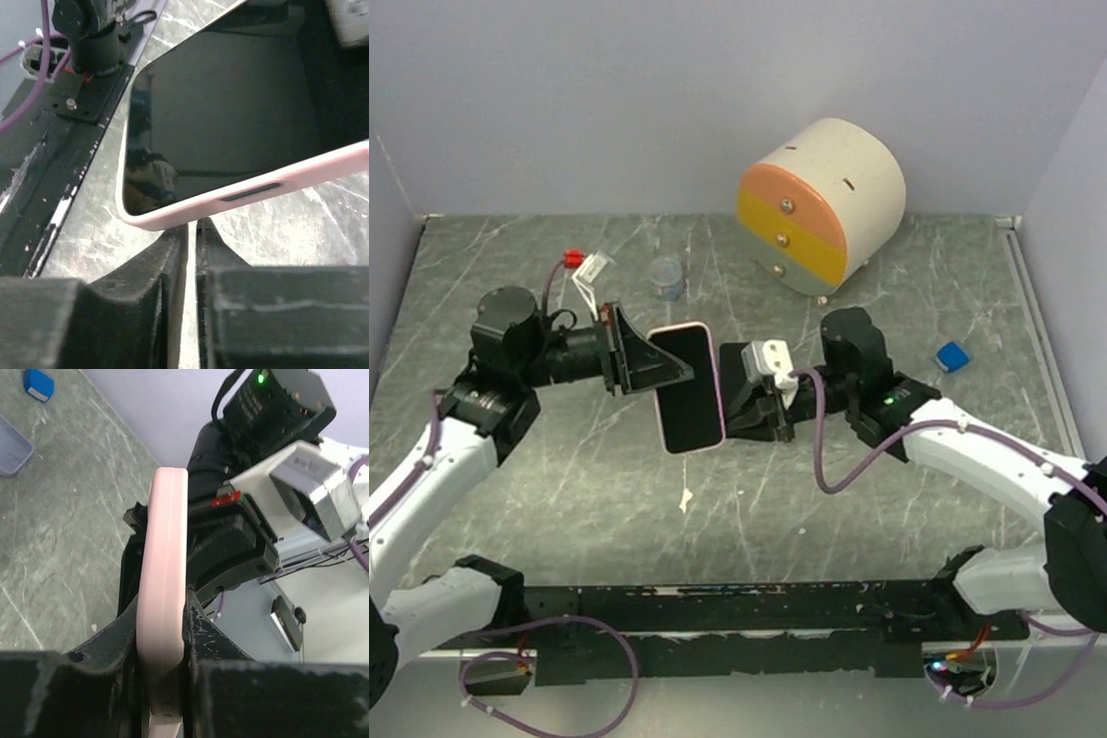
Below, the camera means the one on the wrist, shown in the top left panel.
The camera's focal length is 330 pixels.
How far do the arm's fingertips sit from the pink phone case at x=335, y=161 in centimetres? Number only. 8
